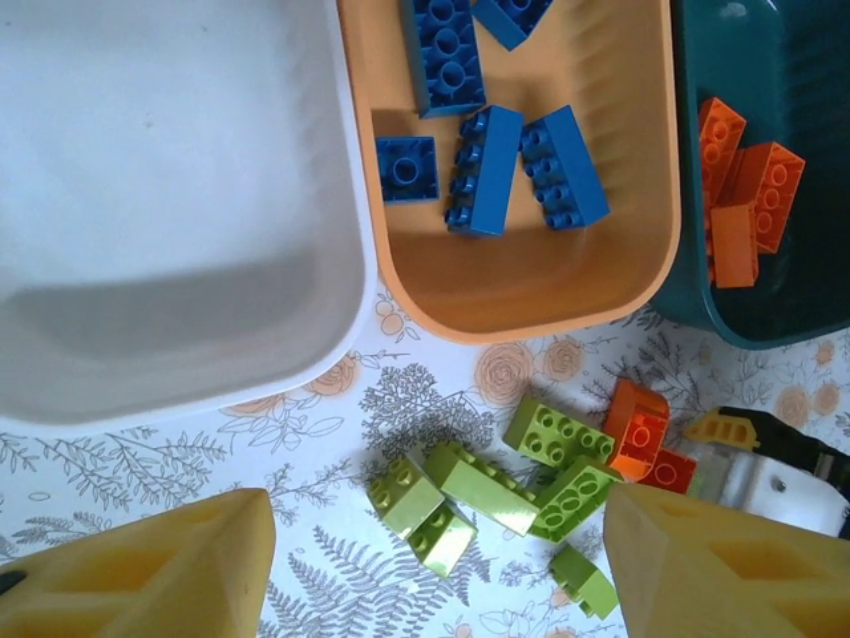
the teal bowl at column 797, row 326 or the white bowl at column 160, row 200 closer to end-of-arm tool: the white bowl
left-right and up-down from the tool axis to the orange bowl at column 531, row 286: 5.8 centimeters to the right, 4.4 centimeters down
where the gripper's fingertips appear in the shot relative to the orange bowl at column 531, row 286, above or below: below
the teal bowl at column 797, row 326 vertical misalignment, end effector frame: 7.0 centimeters down
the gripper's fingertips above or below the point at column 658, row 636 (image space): above
